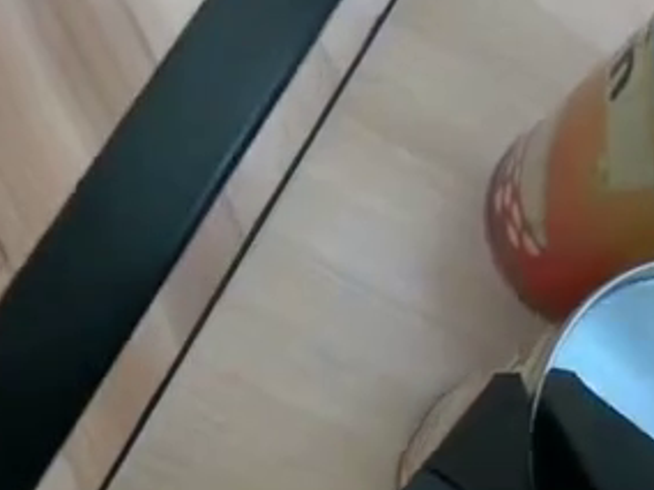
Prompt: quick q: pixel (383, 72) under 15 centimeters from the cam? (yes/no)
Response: no

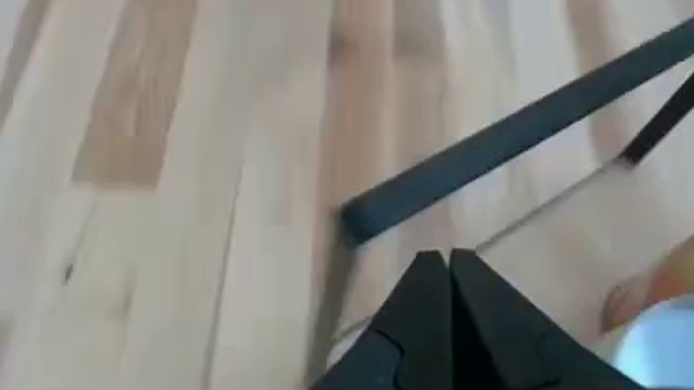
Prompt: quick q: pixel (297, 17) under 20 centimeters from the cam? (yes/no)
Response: no

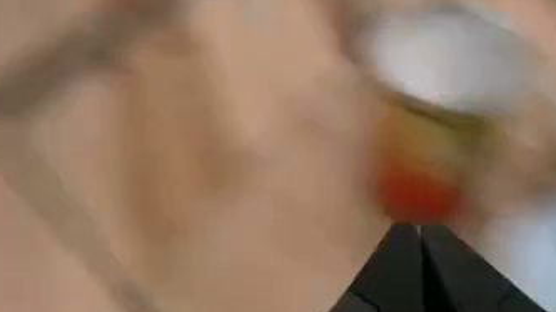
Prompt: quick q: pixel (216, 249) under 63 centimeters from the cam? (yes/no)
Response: yes

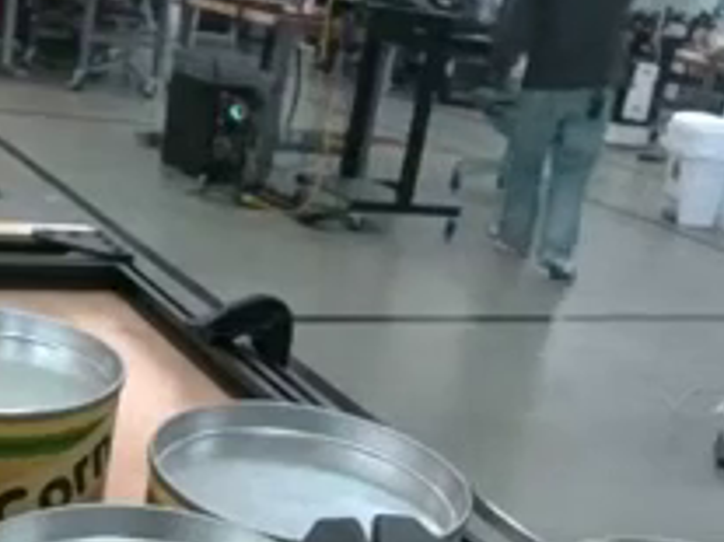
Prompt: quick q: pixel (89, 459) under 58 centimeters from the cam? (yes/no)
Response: yes

